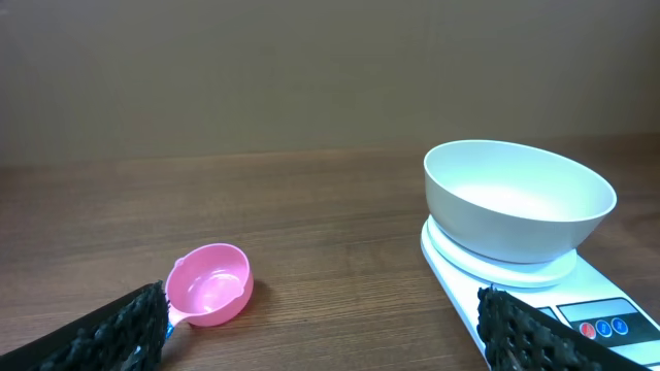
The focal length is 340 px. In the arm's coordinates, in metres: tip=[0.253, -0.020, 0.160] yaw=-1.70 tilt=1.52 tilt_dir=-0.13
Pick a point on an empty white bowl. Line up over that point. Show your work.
Empty white bowl: pixel (518, 201)
Going straight down, the gripper lands: below the image
Error right in the image ≈ 0.217 m
Error up in the image ≈ 0.260 m
Image right, in the arm's axes = (cos(yaw), sin(yaw)) = (cos(-1.70), sin(-1.70)) = (-0.129, -0.992)
Image up, in the arm's axes = (-sin(yaw), cos(yaw)) = (0.992, -0.129)
Move = error right * image right + error up * image up = 0.217 * (-0.129, -0.992) + 0.260 * (0.992, -0.129) = (0.230, -0.249) m
New position = tip + move = (0.253, -0.020) + (0.230, -0.249) = (0.483, -0.269) m
Length of the move = sqrt(0.230^2 + (-0.249)^2) = 0.339 m
Lined up before moving (within 0.02 m)? 0.339 >= 0.02, so no
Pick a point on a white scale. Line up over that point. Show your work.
White scale: pixel (609, 319)
Going straight down, the gripper lands: below the image
Error right in the image ≈ 0.232 m
Error up in the image ≈ 0.119 m
Image right, in the arm's axes = (cos(yaw), sin(yaw)) = (cos(-1.70), sin(-1.70)) = (-0.129, -0.992)
Image up, in the arm's axes = (-sin(yaw), cos(yaw)) = (0.992, -0.129)
Move = error right * image right + error up * image up = 0.232 * (-0.129, -0.992) + 0.119 * (0.992, -0.129) = (0.088, -0.245) m
New position = tip + move = (0.253, -0.020) + (0.088, -0.245) = (0.341, -0.265) m
Length of the move = sqrt(0.088^2 + (-0.245)^2) = 0.260 m
Lined up before moving (within 0.02 m)? 0.260 >= 0.02, so no
